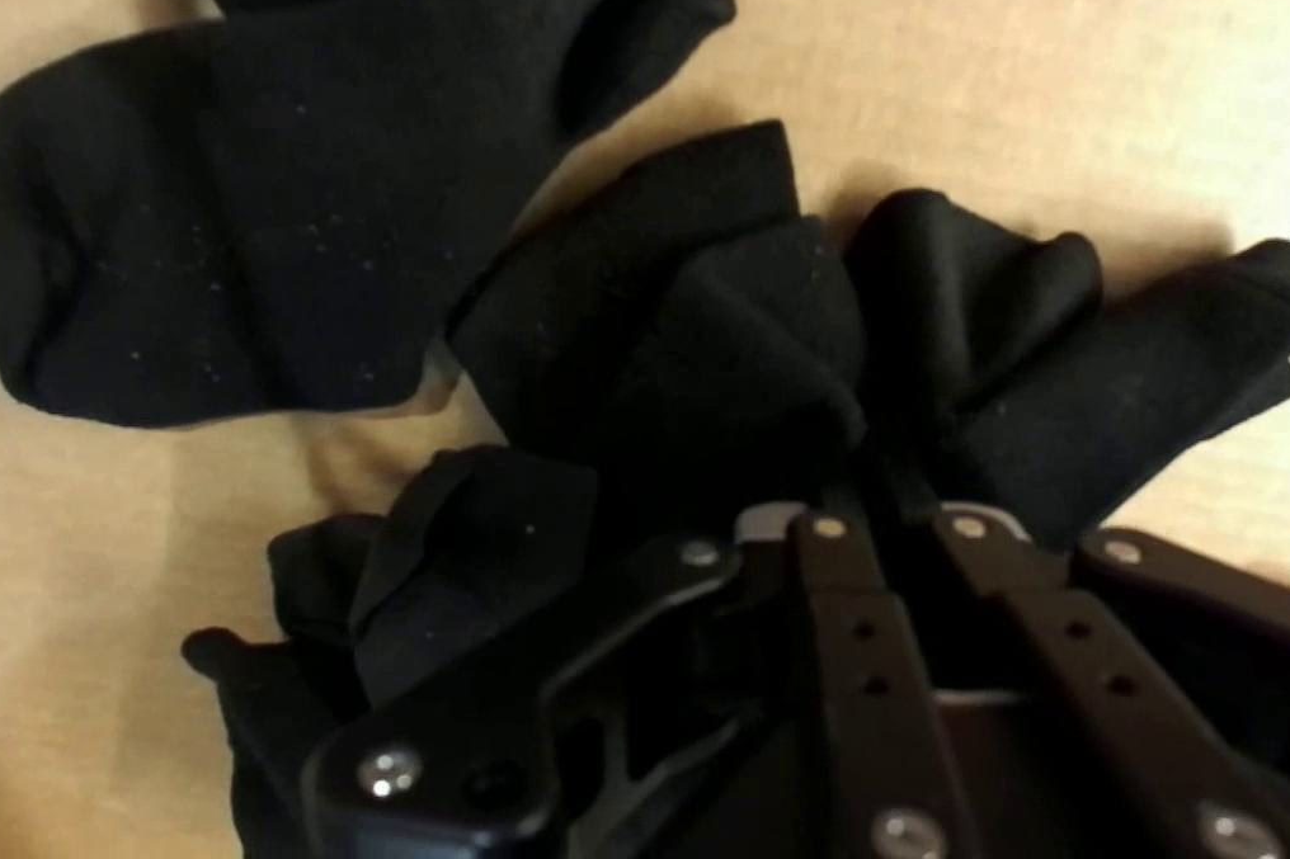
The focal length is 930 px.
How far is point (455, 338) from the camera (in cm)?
18.4
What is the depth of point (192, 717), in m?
0.231
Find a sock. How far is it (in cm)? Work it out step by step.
Location: (263, 171)
Opposite edges: (321, 4), (410, 393)
Apparent span = sqrt((410 - 321)^2 + (393 - 4)^2) = 399 px
True span ≈ 7.3 cm
Distance from the camera = focal length * true span / apparent span = 930 * 7.3 / 399 = 17.0 cm
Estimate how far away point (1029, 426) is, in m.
0.169
